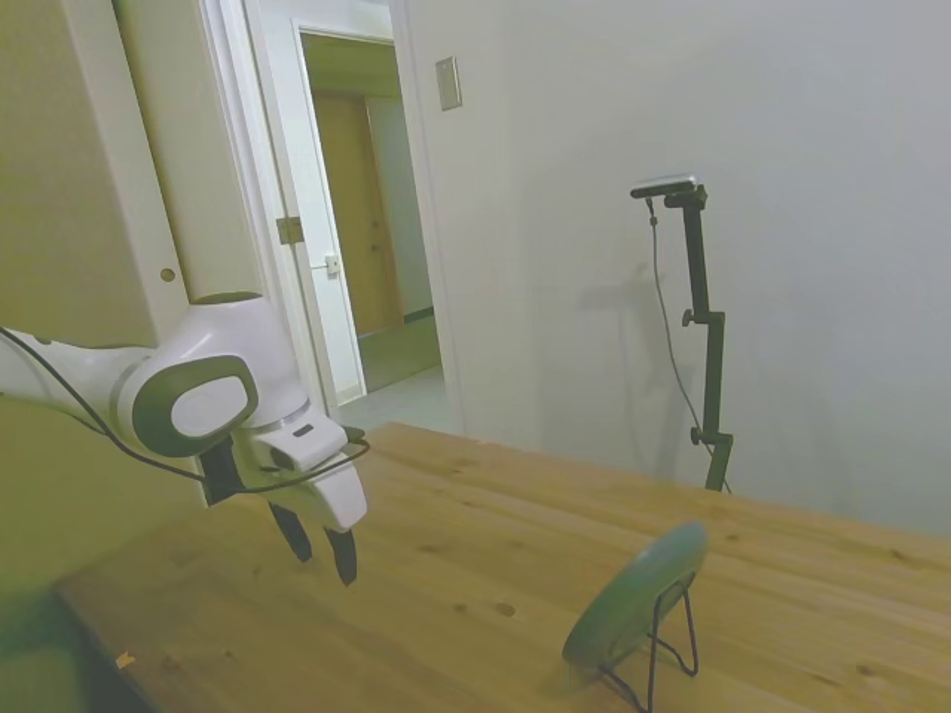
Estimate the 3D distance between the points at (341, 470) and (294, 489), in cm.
7.3
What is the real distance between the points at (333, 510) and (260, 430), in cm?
11.0
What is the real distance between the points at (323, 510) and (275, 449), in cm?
8.2
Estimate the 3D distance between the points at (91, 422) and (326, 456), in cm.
22.5
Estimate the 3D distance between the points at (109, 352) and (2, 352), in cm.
9.0
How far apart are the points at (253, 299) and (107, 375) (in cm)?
14.9
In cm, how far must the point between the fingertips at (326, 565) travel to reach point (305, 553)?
4.0
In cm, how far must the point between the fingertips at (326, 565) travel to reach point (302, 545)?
4.3
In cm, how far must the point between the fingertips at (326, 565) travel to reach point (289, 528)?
6.4
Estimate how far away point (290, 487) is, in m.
0.640
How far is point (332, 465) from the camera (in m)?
0.596
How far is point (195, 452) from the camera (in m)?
0.530
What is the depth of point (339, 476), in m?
0.596
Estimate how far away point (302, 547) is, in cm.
72.8
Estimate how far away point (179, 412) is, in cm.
50.5
